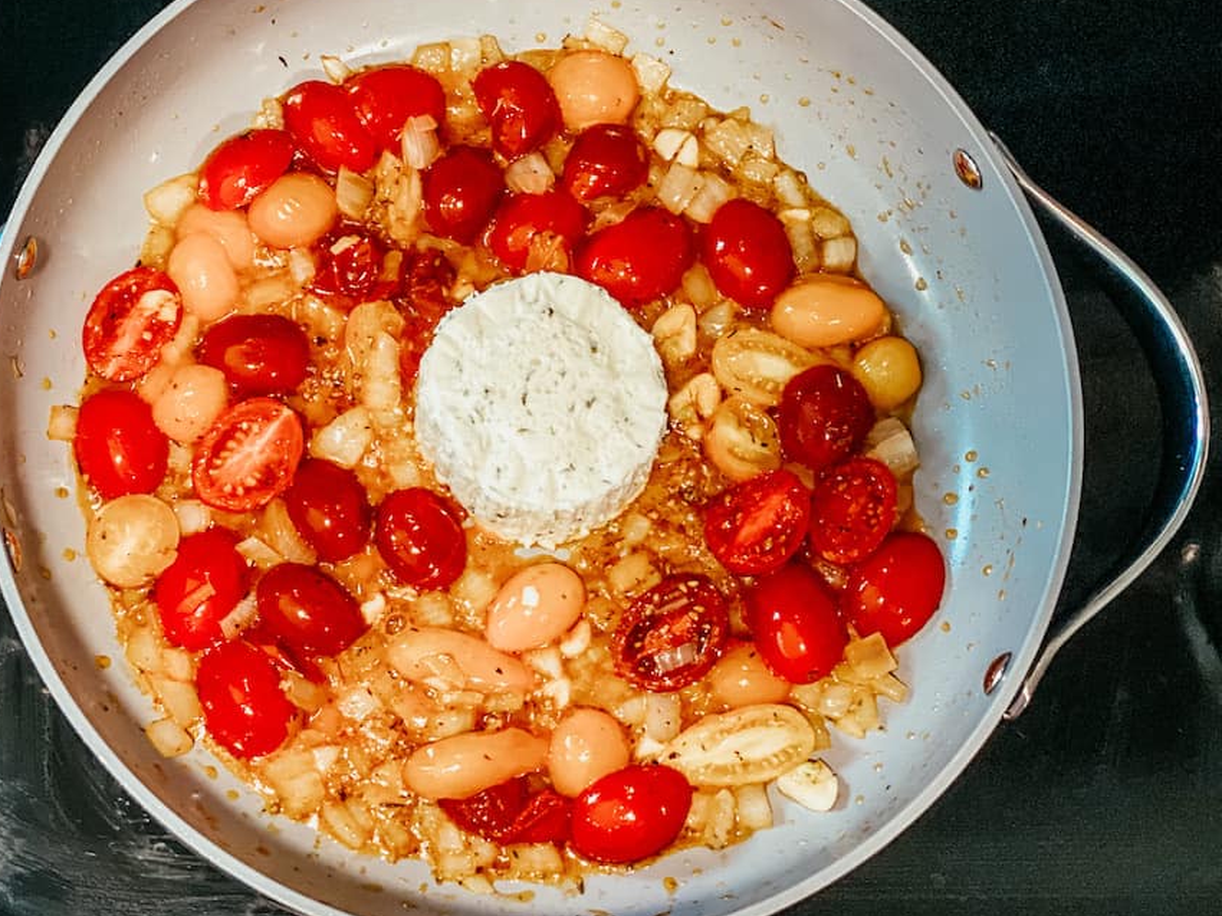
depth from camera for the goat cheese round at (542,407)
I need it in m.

Approximately 0.562 meters

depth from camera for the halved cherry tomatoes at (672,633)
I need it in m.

Approximately 0.558 meters

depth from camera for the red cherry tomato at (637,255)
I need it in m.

Approximately 0.583 meters

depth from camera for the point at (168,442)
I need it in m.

Approximately 0.585 meters

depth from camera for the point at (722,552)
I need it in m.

Approximately 0.569 meters

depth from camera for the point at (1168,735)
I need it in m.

Approximately 0.579 meters

